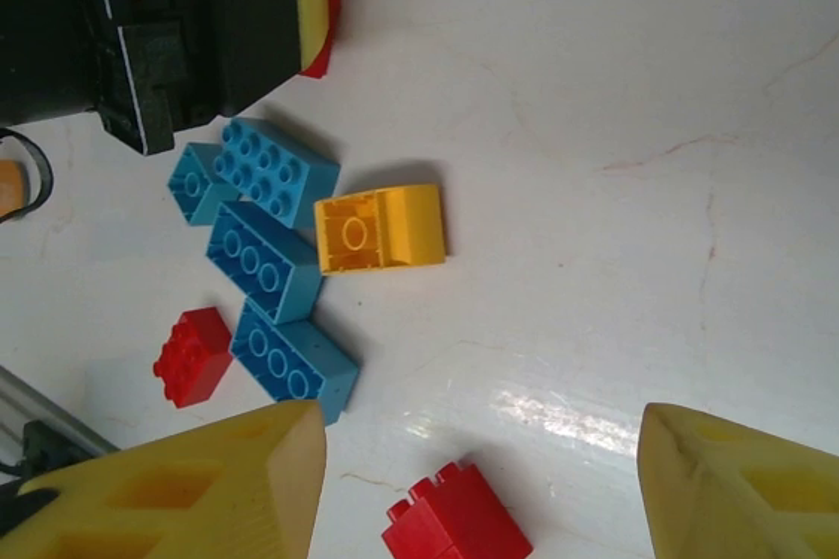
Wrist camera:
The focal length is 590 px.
1. If the robot grabbed the yellow lego at (379, 228) when it meant to grab the red lego at (194, 361), did it err to the left or right?
right
2. When adding a border on one side to centre the red lego at (194, 361), which side is left without a border, right or left?
right
